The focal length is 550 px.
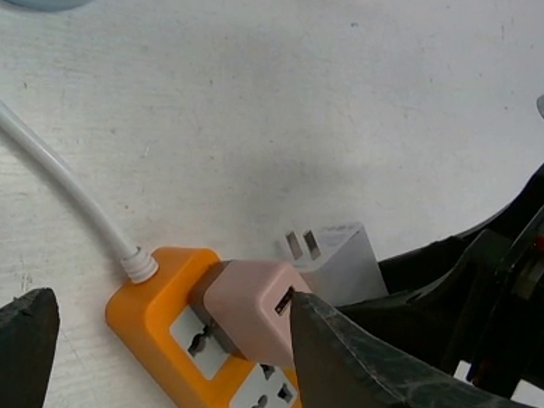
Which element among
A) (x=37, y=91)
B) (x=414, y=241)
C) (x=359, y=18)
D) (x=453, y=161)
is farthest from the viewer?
(x=453, y=161)

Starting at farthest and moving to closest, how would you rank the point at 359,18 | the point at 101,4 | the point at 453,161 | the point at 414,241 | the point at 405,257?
the point at 453,161 > the point at 414,241 > the point at 359,18 > the point at 405,257 > the point at 101,4

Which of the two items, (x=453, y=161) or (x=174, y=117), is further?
(x=453, y=161)

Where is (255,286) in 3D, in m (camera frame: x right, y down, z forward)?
(-0.006, 0.031, 0.204)

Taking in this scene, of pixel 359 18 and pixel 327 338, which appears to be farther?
pixel 359 18

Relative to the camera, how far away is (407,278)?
328 millimetres

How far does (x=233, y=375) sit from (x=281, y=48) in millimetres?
187

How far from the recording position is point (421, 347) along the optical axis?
245mm

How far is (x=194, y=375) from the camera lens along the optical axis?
230mm

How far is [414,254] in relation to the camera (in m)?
0.323

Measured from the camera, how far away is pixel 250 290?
0.203 meters

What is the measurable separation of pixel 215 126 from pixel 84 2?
0.088 metres

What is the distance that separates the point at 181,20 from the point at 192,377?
172mm

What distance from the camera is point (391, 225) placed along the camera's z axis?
397mm

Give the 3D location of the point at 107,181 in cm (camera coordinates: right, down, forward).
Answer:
(-7.3, -1.0, 24.0)

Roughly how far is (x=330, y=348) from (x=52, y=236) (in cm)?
15.2

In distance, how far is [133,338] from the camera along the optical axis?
22.8 cm

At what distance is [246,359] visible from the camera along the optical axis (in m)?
0.234

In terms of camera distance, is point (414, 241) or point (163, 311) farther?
point (414, 241)

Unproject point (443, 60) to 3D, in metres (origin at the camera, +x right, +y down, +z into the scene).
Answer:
(0.132, -0.110, 0.459)

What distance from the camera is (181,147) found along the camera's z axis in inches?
10.66

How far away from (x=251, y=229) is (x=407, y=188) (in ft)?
0.511

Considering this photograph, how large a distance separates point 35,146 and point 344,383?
0.164 metres
